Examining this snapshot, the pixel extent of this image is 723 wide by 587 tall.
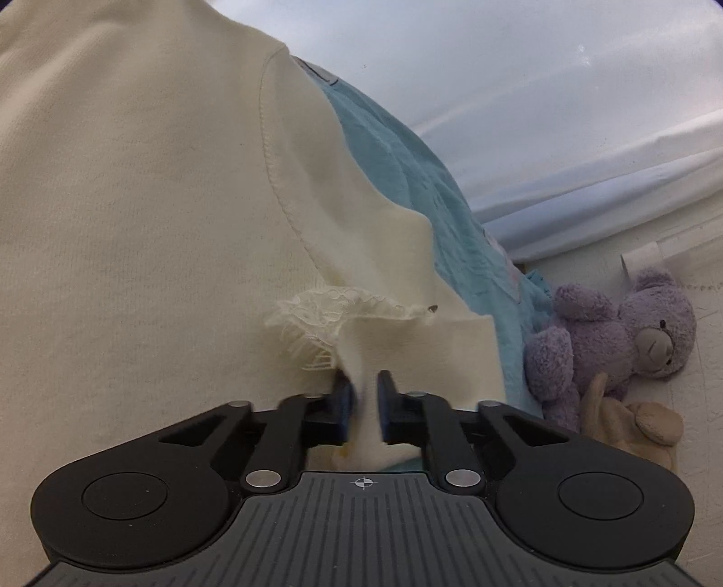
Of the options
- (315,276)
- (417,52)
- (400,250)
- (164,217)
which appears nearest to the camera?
(164,217)

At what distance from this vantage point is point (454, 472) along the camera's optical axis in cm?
6.1

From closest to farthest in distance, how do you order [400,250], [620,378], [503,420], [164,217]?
[503,420] → [164,217] → [400,250] → [620,378]

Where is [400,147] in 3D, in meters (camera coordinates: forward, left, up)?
(0.336, -0.041, 0.156)

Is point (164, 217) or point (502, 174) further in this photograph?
point (502, 174)

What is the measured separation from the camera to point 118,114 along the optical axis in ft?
0.356

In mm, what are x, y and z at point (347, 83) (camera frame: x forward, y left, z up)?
(324, 16, 234)

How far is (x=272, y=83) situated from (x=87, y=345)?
0.189m

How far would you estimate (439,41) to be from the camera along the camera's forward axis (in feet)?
0.978

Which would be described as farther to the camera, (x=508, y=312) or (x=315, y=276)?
(x=508, y=312)

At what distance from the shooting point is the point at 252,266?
147mm

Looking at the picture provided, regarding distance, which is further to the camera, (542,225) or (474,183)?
(542,225)

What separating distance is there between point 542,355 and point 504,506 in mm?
386

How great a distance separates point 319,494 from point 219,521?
20 millimetres

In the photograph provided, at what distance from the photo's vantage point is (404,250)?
0.757 feet

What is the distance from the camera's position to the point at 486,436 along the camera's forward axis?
0.262 ft

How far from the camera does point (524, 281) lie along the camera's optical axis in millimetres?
499

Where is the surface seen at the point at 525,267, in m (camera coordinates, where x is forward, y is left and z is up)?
(0.661, -0.349, 0.056)

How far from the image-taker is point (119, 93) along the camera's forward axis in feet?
0.360

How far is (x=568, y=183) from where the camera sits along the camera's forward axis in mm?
466

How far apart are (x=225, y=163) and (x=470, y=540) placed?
0.174 m

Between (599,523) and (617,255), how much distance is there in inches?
26.28

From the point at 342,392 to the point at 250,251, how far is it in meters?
0.079
